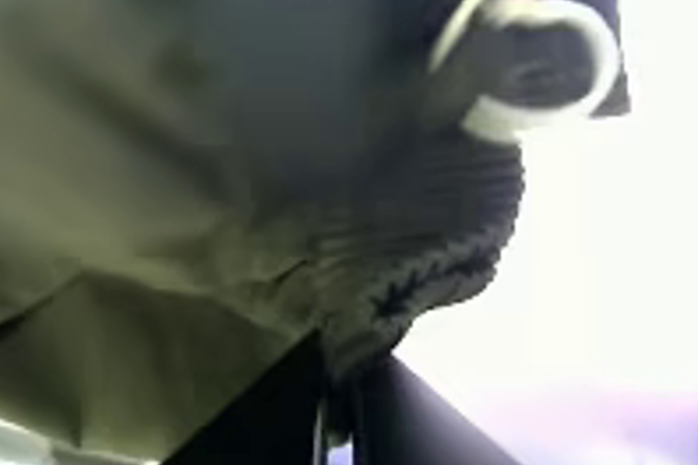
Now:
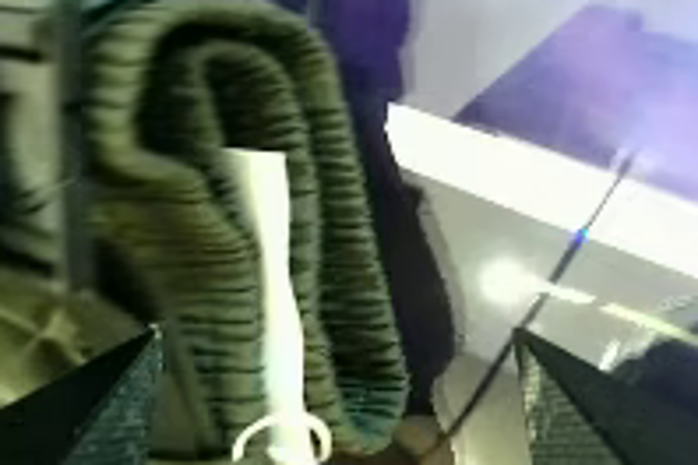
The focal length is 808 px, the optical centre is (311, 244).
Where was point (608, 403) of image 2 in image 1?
on the gripper
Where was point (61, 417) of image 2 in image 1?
on the gripper
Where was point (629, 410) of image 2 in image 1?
on the gripper
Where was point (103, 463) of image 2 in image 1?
on the gripper
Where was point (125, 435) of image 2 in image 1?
on the gripper
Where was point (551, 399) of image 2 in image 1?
on the gripper
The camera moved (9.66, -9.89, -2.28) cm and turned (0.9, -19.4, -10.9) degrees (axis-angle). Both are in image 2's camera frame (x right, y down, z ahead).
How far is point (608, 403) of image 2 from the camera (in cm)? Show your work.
In image 1: it moves with the camera, so can't triangulate
Estimated depth ≈ 13.0 cm
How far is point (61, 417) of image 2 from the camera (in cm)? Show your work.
In image 1: it moves with the camera, so can't triangulate
Estimated depth ≈ 12.1 cm
